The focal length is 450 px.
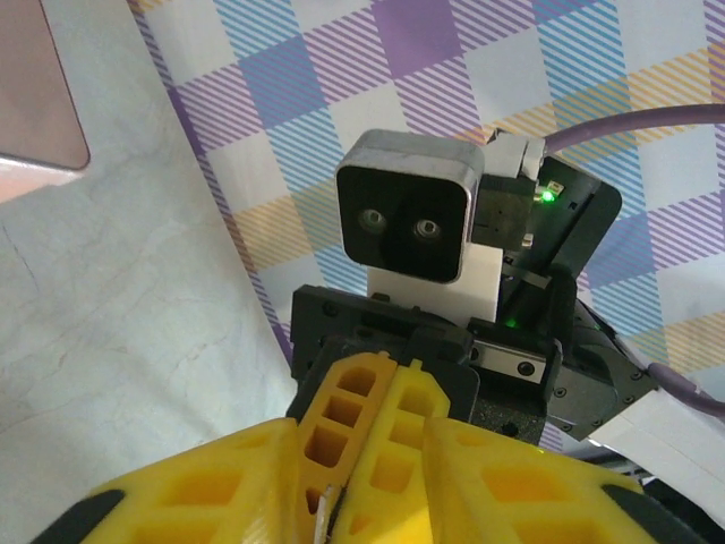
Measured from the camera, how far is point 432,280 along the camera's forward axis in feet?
0.495

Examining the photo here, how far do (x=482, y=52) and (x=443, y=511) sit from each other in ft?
1.868

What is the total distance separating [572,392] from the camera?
0.231 metres

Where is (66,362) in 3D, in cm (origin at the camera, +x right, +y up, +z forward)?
(-18.0, -5.5, 27.4)

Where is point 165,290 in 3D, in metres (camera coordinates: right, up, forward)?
(-0.170, -0.015, 0.396)

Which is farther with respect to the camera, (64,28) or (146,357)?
(64,28)

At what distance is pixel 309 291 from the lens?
17.2cm

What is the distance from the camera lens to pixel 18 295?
0.256m

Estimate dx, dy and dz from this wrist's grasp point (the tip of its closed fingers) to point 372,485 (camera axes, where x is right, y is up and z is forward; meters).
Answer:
(0.003, -0.019, 0.020)

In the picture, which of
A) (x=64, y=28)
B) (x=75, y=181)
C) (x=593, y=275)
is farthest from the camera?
(x=593, y=275)

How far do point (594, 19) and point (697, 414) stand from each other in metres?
0.462

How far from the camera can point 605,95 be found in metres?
0.539

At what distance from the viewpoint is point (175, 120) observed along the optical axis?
1.673ft

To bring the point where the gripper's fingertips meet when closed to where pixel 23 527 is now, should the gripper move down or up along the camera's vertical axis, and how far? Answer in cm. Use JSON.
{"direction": "down", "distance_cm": 9.3}

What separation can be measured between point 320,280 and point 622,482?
1.937 ft

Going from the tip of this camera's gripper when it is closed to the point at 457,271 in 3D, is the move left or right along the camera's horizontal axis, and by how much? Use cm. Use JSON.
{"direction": "right", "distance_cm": 3.2}

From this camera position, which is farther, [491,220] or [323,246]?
[323,246]

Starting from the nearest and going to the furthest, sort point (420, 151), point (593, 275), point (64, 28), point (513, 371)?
point (420, 151) < point (513, 371) < point (64, 28) < point (593, 275)

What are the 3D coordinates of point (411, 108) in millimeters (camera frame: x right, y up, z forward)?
(70, 209, 560)

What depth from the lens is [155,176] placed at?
435 millimetres

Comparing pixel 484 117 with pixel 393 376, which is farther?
pixel 484 117

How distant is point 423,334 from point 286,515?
3.34 inches

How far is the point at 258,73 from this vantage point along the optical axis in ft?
1.829

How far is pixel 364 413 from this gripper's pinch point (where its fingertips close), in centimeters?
3.5

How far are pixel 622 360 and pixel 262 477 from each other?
0.777 feet

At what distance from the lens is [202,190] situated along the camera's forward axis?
20.65 inches

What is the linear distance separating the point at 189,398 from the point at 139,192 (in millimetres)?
190
